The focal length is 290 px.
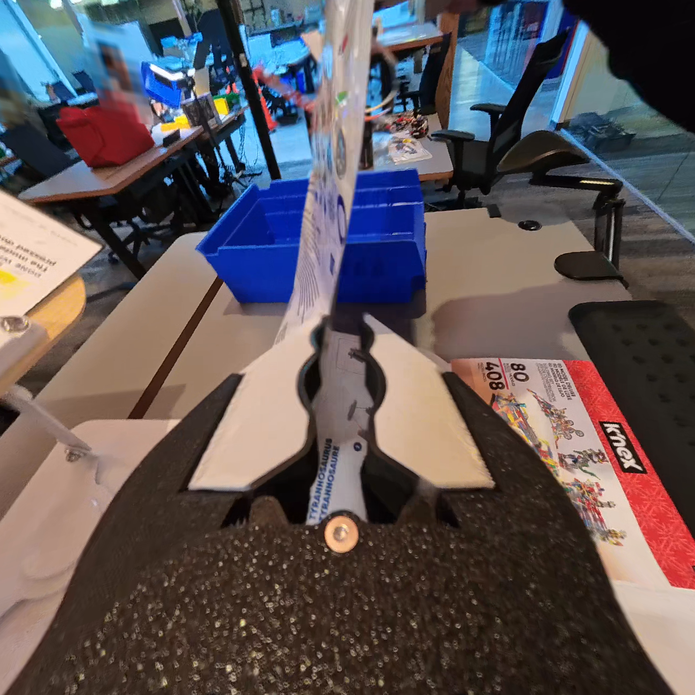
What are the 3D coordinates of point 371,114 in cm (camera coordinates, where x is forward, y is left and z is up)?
(163.4, -13.5, 130.3)

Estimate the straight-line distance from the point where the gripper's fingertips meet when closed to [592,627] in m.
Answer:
0.13

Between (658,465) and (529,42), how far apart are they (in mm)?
6305

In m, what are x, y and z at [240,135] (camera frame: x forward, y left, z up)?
(3.446, 1.260, 2.509)

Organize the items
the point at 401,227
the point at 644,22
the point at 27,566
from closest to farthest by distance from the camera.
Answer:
the point at 644,22
the point at 27,566
the point at 401,227

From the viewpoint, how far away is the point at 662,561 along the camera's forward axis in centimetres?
19.9

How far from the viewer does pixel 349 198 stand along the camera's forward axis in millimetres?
107

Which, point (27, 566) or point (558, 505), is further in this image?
point (27, 566)

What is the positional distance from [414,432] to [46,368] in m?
2.61

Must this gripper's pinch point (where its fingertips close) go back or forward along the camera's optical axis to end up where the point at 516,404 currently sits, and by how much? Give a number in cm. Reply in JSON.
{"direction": "forward", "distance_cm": 13.5}

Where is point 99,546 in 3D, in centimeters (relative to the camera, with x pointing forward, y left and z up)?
(5.3, 4.5, -3.6)

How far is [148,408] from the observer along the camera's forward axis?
0.35 meters

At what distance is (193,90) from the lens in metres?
2.29

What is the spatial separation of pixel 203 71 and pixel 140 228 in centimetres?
144.9

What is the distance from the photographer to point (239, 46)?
3.411 ft

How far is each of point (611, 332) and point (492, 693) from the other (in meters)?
0.38

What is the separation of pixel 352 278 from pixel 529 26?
6227 millimetres

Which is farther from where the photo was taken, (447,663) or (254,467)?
(254,467)

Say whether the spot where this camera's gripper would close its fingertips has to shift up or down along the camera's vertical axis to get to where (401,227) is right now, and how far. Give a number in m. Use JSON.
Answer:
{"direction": "up", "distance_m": 0.197}

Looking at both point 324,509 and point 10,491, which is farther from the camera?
point 10,491

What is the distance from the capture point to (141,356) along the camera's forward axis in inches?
16.19

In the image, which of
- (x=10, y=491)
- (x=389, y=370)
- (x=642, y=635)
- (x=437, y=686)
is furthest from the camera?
(x=10, y=491)

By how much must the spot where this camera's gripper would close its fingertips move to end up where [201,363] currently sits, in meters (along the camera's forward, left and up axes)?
(0.234, 0.194, -0.037)

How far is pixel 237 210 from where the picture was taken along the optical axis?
0.46 m

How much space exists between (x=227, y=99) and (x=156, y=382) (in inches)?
150.45

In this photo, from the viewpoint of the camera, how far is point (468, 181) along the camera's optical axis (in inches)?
69.94

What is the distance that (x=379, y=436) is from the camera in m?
0.07
